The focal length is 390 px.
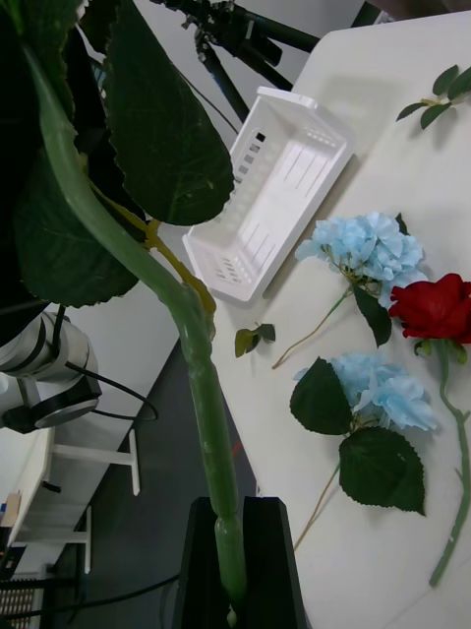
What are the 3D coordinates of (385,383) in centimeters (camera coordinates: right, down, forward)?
(15.9, 7.3, 41.0)

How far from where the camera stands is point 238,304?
2.433ft

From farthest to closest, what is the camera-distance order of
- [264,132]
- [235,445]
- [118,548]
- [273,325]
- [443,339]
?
[118,548] > [235,445] > [264,132] > [273,325] > [443,339]

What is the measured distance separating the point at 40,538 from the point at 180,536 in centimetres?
168.7

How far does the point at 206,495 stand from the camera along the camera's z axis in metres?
2.08

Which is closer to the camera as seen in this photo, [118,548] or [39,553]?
[118,548]

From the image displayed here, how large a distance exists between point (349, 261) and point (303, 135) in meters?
0.42

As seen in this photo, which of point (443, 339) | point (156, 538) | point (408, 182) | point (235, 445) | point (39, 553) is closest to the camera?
point (443, 339)

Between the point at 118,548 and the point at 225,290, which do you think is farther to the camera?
the point at 118,548

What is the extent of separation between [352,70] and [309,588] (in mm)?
859

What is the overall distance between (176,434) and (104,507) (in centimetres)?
141.2

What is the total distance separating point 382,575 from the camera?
1.340ft

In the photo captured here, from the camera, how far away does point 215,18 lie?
3.106ft

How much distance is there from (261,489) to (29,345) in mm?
429

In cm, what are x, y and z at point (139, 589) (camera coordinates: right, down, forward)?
(-61.6, 175.7, 243.1)

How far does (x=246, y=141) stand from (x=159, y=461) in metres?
2.40

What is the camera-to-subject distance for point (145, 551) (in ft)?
8.23

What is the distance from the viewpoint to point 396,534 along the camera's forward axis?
1.338ft

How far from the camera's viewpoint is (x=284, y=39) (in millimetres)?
1023

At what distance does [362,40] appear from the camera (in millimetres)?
736

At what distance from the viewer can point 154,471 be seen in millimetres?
2716

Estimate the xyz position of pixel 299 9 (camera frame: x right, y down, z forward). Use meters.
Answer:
(0.361, -1.722, 2.168)
